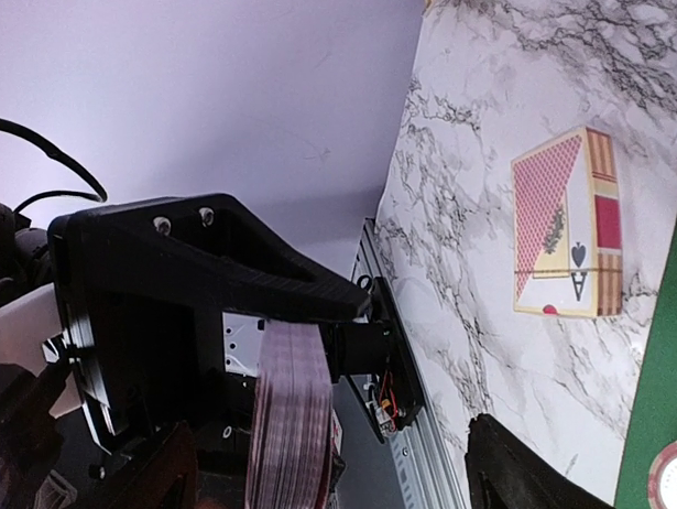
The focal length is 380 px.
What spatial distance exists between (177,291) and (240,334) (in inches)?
12.45

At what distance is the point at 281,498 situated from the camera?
0.242ft

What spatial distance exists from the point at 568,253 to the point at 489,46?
189 millimetres

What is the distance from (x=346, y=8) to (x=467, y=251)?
1.067 feet

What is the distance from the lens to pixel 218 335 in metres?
0.163

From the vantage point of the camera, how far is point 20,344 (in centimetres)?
9.2

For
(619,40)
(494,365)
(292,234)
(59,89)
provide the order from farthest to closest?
(292,234) → (59,89) → (494,365) → (619,40)

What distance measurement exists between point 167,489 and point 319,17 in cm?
47.4

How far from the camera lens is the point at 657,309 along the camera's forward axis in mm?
123

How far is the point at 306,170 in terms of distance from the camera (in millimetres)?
536

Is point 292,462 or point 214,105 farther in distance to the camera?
point 214,105

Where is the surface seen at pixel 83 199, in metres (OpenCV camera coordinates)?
(-0.408, -0.087, 0.509)

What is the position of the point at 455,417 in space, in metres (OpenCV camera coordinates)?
(0.099, 0.137, 0.291)

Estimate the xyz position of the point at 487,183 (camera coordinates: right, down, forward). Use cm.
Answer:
(11.2, -5.3, 26.9)

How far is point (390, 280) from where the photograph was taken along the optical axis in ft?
1.554

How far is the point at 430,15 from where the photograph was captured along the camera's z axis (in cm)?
35.7

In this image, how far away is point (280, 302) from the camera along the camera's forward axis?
93 mm

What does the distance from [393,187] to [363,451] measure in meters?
0.390

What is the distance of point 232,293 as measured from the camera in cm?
9.3

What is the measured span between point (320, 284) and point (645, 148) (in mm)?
160

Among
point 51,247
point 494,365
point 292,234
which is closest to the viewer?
point 51,247

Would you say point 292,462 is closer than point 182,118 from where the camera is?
Yes

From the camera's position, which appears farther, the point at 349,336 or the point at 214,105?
the point at 214,105
